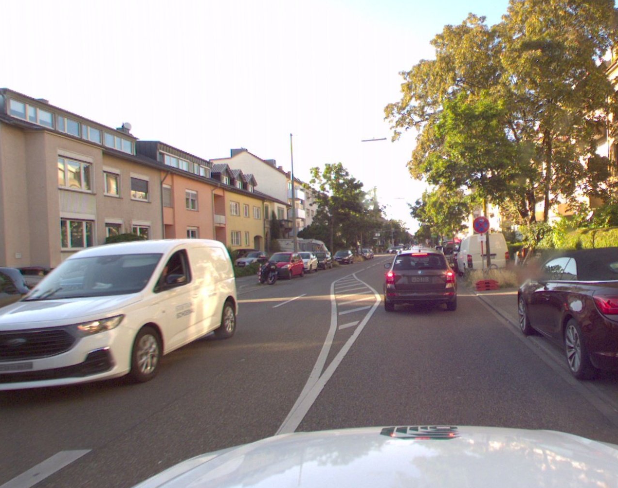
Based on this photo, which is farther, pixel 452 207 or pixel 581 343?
pixel 452 207

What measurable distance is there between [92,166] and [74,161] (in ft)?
3.81

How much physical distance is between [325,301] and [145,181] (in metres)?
25.9

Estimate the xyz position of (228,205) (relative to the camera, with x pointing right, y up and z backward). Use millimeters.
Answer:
(-7351, 3699, -49541)

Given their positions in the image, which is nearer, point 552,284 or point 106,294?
point 552,284

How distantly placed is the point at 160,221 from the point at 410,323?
31195 mm

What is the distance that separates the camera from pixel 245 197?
54145 mm

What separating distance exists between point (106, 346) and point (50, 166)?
22.9 metres

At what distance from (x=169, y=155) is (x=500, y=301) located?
112 feet

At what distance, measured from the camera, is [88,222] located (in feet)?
94.7

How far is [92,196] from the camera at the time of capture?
2914 centimetres

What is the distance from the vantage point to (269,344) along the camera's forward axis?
7963mm

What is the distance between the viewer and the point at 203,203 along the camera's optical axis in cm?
4419

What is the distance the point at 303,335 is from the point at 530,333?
154 inches

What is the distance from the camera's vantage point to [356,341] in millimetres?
7665

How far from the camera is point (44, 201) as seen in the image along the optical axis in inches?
1022

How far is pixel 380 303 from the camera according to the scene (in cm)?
1265

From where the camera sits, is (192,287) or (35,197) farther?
(35,197)

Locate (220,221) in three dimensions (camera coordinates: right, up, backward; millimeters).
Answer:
(-7760, 2080, -47742)

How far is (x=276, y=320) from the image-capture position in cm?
1075

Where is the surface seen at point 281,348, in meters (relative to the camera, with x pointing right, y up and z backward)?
(-0.36, -1.58, -7.44)

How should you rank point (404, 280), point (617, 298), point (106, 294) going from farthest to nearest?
1. point (404, 280)
2. point (106, 294)
3. point (617, 298)

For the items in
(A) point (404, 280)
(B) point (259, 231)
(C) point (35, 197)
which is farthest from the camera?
(B) point (259, 231)
